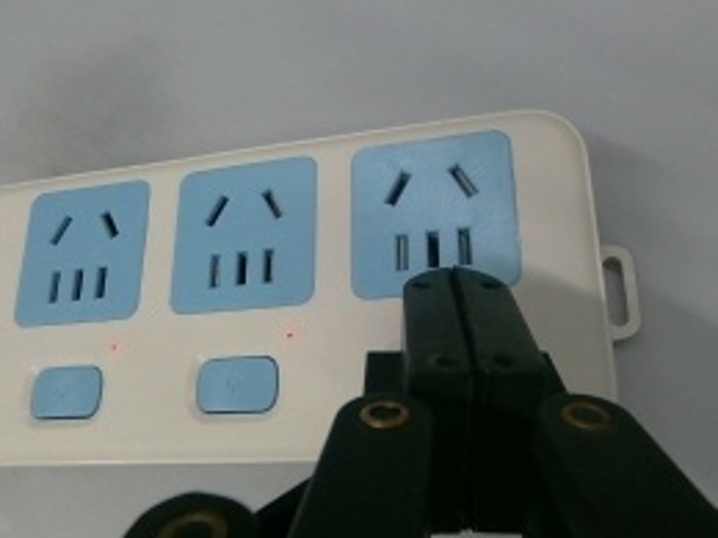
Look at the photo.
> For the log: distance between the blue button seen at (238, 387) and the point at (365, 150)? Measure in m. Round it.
0.06 metres
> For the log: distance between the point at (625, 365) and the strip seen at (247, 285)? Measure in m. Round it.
0.08 metres
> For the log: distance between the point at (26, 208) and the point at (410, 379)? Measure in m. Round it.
0.12 metres
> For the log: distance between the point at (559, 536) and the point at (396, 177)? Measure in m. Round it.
0.08 metres
